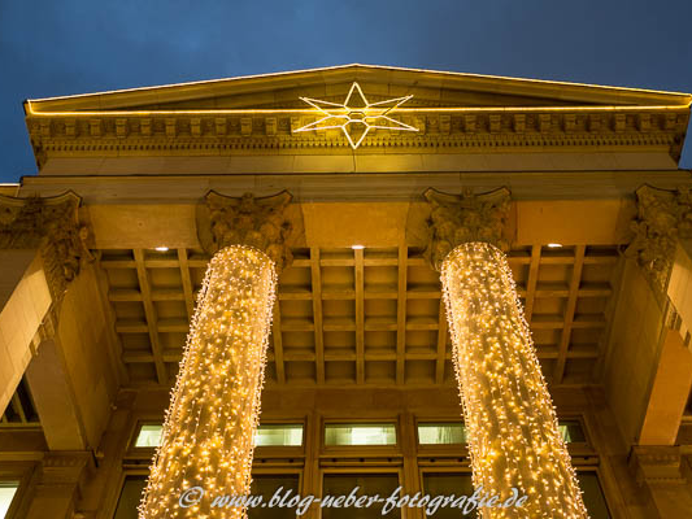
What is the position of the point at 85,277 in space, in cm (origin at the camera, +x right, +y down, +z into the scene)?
(-736, 49, 1804)

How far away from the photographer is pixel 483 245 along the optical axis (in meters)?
14.9

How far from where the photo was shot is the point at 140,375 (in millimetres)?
21049

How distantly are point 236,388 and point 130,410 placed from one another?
10.2 m

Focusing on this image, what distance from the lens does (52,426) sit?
17.9 metres

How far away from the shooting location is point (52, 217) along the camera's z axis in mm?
15756

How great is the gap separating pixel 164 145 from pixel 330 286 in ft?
21.3

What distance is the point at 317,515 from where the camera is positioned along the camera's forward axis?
17.1 m

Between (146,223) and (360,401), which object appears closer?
(146,223)

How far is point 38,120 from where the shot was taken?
62.3 feet

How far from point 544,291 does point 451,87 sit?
684 cm

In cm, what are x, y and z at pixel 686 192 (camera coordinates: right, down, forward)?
(843, -166, 1573)

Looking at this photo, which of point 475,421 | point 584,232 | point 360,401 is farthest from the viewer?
point 360,401

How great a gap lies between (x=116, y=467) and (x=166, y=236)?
281 inches

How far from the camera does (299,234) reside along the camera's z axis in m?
16.7

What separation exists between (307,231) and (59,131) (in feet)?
27.8

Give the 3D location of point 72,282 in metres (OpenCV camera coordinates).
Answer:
(-7.16, 0.59, 16.71)

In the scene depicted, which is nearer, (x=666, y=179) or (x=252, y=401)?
(x=252, y=401)

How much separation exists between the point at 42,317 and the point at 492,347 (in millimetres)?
10179

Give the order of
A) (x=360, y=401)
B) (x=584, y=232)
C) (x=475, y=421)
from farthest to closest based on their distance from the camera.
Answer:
1. (x=360, y=401)
2. (x=584, y=232)
3. (x=475, y=421)

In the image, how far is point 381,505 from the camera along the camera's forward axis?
17.5m

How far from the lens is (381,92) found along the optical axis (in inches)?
783

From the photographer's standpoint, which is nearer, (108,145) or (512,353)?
(512,353)
